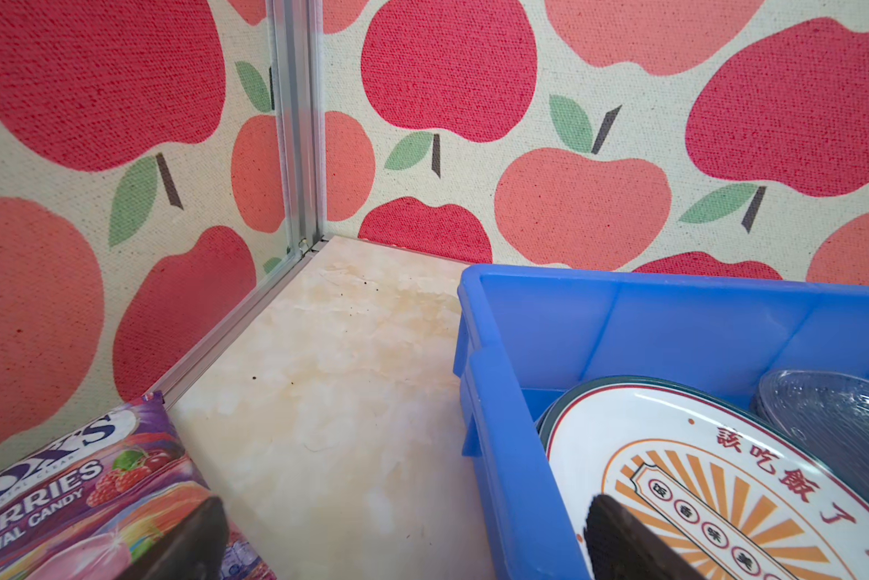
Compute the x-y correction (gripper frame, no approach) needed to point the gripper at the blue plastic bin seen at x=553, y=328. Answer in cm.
10.4 cm right and 4.3 cm down
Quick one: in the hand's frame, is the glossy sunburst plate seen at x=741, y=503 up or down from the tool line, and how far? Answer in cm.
9.3 cm down
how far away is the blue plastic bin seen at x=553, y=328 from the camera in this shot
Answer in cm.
25.7 cm
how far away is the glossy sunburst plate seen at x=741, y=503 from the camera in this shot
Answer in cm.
20.0 cm
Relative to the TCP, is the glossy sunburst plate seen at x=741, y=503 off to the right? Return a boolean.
true
